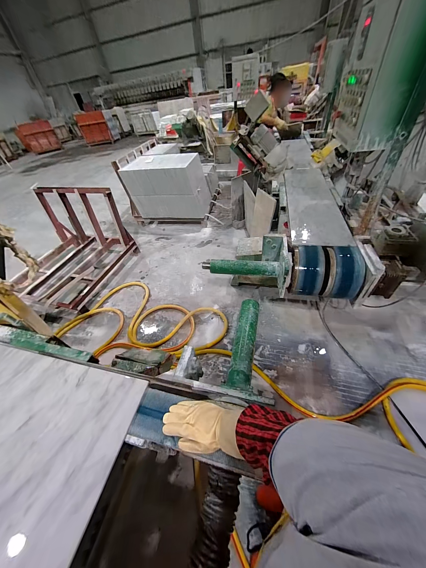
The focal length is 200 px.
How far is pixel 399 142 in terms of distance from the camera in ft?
2.581

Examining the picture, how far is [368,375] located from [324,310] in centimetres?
49.4

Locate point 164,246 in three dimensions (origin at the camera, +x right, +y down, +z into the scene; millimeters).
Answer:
(-587, -457, 2403)

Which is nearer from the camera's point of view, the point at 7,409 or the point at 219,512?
the point at 219,512

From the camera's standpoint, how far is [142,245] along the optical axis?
241.0 centimetres

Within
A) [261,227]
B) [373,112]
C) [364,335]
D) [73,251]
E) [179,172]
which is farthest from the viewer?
[73,251]

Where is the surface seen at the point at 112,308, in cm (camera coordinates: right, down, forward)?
(-89.1, 21.9, 176.6)

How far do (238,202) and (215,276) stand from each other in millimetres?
1057

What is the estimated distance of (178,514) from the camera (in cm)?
91.9

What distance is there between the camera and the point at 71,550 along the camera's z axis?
39.4 centimetres

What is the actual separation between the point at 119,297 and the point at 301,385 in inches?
64.66

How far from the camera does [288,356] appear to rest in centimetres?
135.7

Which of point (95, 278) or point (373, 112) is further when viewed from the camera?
point (95, 278)

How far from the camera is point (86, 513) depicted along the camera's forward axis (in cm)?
42.7

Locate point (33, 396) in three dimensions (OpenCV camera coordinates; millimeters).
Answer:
(-553, 348, 613)

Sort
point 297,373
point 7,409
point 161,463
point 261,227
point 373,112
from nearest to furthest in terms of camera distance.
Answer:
point 7,409 → point 373,112 → point 161,463 → point 297,373 → point 261,227

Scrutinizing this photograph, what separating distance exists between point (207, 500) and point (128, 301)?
1569mm

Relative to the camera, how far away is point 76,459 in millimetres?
495

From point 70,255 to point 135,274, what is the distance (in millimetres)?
849

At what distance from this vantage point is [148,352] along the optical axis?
1.127 meters

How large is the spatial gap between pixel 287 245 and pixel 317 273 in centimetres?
22.3

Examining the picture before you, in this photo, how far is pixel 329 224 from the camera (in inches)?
44.37

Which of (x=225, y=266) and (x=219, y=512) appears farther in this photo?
(x=225, y=266)
